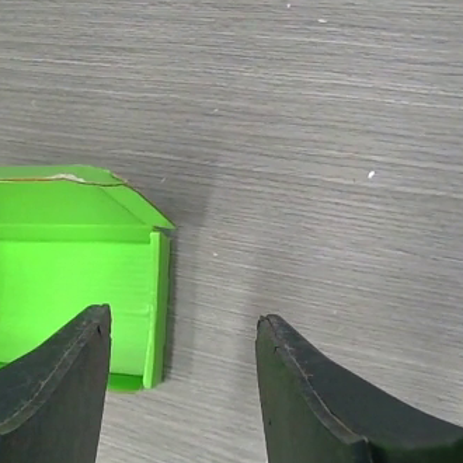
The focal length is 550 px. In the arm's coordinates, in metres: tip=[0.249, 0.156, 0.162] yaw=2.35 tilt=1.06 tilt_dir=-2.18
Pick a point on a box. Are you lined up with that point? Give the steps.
Box: at (51, 242)
Where the gripper would land if lowered vertically: (272, 332)
Offset right in the picture ≈ -0.130 m
Offset up in the picture ≈ 0.054 m
Picture right, in the arm's axes = (cos(yaw), sin(yaw)) = (cos(2.35), sin(2.35)) = (-0.703, 0.711)
Picture up, in the arm's axes = (-sin(yaw), cos(yaw)) = (-0.711, -0.703)
Move = offset right * picture right + offset up * picture up = -0.130 * (-0.703, 0.711) + 0.054 * (-0.711, -0.703) = (0.053, -0.130) m
New position = tip + move = (0.249, 0.156) + (0.053, -0.130) = (0.302, 0.026) m
Distance to move = sqrt(0.053^2 + (-0.130)^2) = 0.140 m
Lined up (within 0.02 m)? 0.140 >= 0.02, so no
